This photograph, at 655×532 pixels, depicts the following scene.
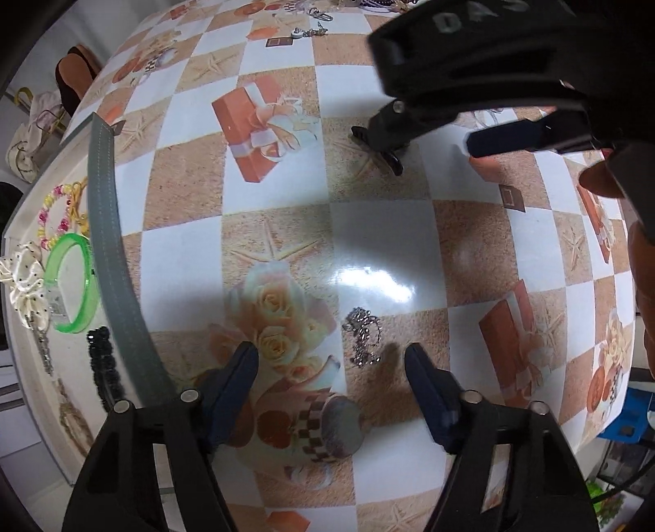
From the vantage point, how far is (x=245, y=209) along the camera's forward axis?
0.457ft

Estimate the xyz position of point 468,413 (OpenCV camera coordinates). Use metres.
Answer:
(0.045, 0.044, 0.066)

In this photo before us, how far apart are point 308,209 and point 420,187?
0.07 m

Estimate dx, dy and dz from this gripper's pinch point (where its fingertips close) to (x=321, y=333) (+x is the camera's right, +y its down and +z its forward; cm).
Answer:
(-0.4, -0.6, 0.4)

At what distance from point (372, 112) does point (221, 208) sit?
0.402 ft

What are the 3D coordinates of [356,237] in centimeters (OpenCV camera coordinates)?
(1.5, -2.4, 14.0)

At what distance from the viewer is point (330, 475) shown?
0.12 metres

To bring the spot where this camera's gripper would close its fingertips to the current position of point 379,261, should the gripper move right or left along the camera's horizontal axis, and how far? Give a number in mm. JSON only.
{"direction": "right", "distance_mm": 28}

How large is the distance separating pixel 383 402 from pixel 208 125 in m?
0.22

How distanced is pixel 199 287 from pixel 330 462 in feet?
0.43

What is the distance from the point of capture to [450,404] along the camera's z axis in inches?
2.77

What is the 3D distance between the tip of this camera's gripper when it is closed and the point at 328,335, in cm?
0.6

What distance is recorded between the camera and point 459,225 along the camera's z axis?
0.14 meters

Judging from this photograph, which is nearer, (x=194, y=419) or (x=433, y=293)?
(x=194, y=419)

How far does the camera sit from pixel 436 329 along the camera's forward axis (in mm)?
137

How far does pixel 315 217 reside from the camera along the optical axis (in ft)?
0.46

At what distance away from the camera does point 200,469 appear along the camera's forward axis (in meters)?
0.04

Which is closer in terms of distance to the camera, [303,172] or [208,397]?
[208,397]

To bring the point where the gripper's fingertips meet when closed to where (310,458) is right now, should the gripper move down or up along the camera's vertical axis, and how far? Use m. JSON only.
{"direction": "down", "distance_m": 0.075}

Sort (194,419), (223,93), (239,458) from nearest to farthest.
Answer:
(194,419), (239,458), (223,93)

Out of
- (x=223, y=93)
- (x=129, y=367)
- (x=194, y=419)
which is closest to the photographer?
(x=194, y=419)

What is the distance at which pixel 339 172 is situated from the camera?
0.14m

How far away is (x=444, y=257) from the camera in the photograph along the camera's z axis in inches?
5.56

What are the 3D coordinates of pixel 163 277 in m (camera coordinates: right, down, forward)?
(-0.104, -0.001, 0.133)

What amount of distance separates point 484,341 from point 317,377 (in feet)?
0.35

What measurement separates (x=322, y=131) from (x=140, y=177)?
5.48 inches

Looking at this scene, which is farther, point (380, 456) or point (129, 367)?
point (380, 456)
